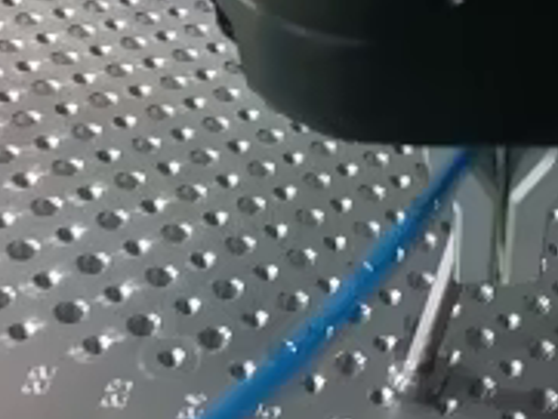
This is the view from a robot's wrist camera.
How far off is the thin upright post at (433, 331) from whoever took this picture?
25.7 centimeters.
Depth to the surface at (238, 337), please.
27.7 centimeters.
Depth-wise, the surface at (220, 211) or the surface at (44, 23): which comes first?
The surface at (220, 211).
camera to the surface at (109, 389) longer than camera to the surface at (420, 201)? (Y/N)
N.
